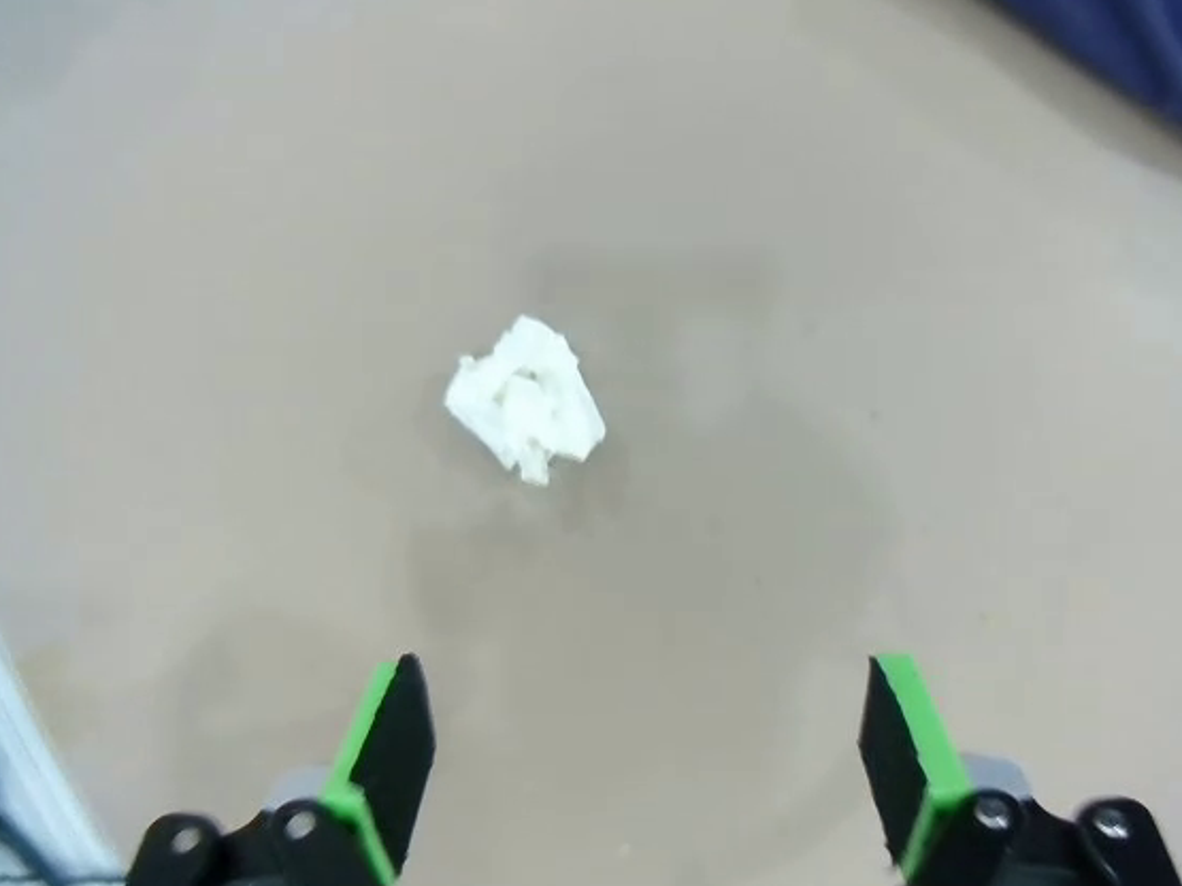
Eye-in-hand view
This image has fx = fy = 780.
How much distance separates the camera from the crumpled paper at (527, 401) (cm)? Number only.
24.5

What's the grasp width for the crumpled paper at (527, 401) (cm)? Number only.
3.9

